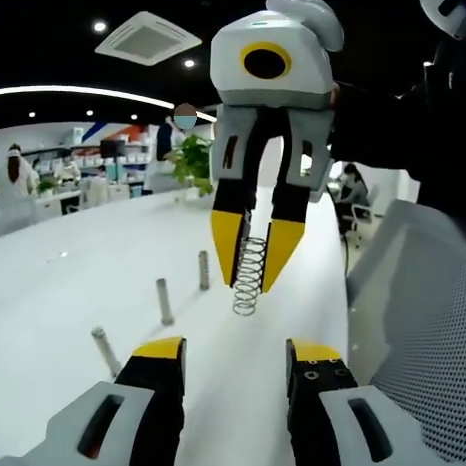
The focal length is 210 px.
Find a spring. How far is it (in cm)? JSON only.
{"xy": [247, 285], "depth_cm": 13.6}
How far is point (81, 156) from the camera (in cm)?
311.5
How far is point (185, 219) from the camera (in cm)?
71.2
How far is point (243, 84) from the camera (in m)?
0.107
